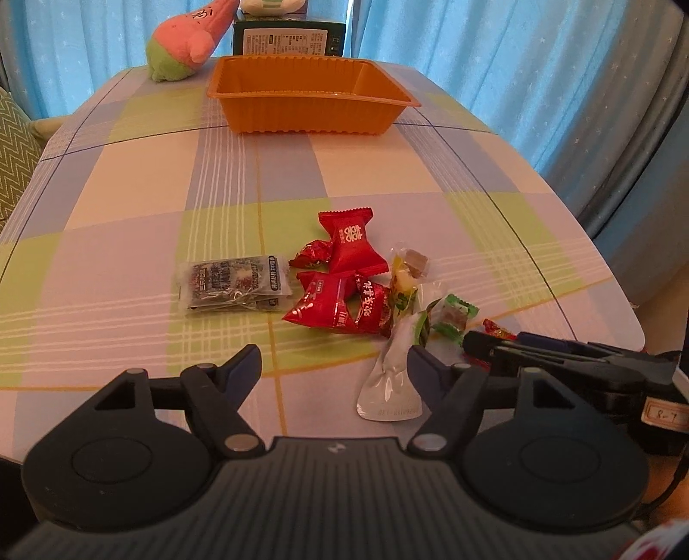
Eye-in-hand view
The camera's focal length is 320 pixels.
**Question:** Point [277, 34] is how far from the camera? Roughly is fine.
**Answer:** Point [277, 34] sits about 45 centimeters away.

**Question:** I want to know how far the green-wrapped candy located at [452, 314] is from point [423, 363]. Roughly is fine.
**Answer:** I get 14 centimeters.

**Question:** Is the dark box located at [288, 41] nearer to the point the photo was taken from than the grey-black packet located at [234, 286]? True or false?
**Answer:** False

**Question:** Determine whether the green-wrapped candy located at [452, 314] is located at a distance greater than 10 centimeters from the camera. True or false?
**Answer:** True

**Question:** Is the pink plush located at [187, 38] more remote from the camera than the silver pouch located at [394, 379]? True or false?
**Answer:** True

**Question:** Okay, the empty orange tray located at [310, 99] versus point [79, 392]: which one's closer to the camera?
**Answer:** The closer one is point [79, 392].

